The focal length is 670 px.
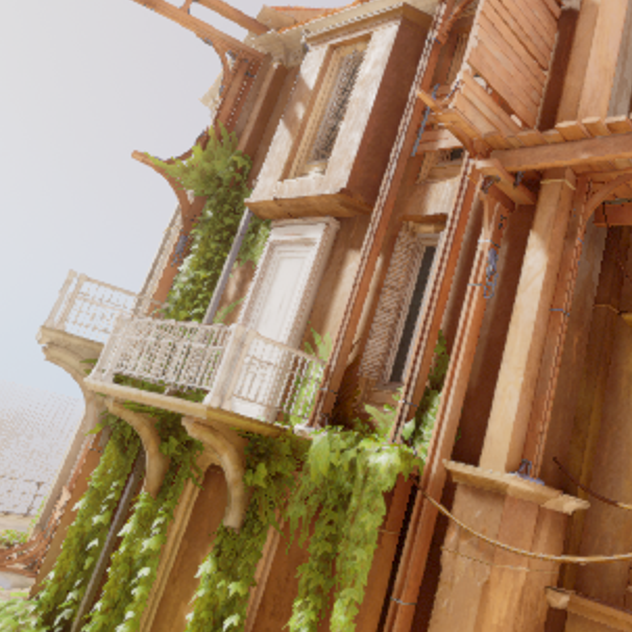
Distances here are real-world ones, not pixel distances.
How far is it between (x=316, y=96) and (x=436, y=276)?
5673 mm

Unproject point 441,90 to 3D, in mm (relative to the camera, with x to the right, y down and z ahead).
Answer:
(2202, -3975, 11168)

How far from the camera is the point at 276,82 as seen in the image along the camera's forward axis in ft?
50.1

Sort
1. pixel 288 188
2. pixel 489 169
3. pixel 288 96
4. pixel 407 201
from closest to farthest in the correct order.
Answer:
pixel 489 169 < pixel 407 201 < pixel 288 188 < pixel 288 96

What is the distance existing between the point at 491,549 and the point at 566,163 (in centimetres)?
459

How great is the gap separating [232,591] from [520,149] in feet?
23.5

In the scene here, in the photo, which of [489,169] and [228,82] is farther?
[228,82]

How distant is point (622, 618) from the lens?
761 cm

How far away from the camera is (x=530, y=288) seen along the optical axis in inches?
321

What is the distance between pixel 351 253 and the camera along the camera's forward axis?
11.5 m

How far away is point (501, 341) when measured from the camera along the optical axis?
8.58m

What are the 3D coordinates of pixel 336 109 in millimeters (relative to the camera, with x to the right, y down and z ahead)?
(440, -3977, 12557)

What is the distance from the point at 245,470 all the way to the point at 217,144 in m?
7.81

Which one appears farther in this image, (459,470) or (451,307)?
(451,307)

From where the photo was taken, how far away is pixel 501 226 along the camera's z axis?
8939 millimetres

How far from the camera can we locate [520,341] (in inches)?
316

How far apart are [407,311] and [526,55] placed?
4377 mm

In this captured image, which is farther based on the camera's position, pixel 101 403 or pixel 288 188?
pixel 101 403

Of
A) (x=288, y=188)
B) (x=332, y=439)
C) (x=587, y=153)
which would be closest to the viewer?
(x=587, y=153)

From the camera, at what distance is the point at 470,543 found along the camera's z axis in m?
7.59

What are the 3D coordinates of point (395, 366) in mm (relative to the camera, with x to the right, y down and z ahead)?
(1291, 735, 10465)

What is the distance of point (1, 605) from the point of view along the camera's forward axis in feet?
42.8

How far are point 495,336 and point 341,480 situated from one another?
9.00 feet
